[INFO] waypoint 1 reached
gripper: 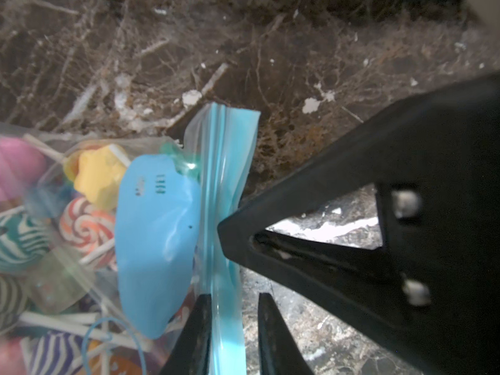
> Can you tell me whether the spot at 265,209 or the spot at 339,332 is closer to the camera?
The spot at 265,209.
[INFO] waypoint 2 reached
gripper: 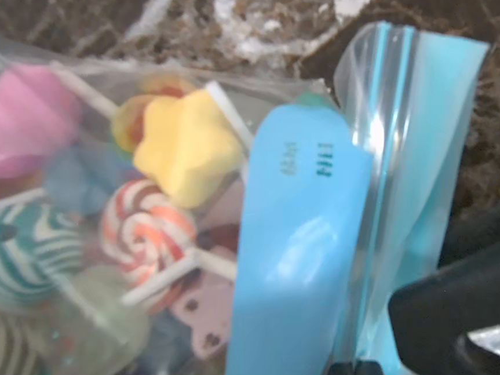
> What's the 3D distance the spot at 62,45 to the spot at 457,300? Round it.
Approximately 11 centimetres.
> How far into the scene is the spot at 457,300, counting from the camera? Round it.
Approximately 6 centimetres.
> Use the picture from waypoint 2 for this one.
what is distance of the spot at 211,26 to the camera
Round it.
Approximately 10 centimetres.
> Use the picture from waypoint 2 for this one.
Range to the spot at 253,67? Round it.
Approximately 10 centimetres.
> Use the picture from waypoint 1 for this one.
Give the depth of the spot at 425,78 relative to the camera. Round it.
Approximately 13 centimetres.
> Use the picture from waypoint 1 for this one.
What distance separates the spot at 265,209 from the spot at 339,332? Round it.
Approximately 11 centimetres.
